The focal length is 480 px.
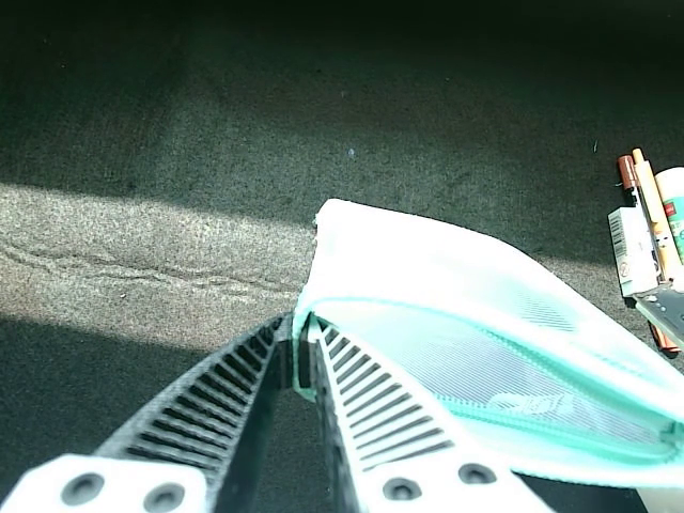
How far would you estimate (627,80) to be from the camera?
0.348 m

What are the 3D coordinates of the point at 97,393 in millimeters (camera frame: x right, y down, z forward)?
(-141, 75, 277)

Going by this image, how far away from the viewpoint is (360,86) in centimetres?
34.0

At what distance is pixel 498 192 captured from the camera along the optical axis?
32.0 centimetres

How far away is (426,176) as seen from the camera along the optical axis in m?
0.322

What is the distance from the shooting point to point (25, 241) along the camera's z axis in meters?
0.300

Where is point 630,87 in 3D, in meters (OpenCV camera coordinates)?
(0.204, -0.126, 0.346)

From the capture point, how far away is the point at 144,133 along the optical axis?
32.5cm

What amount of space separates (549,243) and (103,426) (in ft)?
0.949

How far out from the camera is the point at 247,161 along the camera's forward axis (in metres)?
0.321

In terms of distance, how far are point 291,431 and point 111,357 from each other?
0.113 meters

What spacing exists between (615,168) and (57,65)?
1.283 feet

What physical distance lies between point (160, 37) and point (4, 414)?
0.264 metres

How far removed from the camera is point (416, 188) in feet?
1.048

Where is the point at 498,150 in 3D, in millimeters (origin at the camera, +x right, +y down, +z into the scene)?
(105, -77, 329)

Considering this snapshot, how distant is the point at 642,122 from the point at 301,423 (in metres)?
0.307

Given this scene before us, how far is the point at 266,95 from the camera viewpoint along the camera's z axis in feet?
1.101

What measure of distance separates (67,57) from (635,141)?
40.0cm
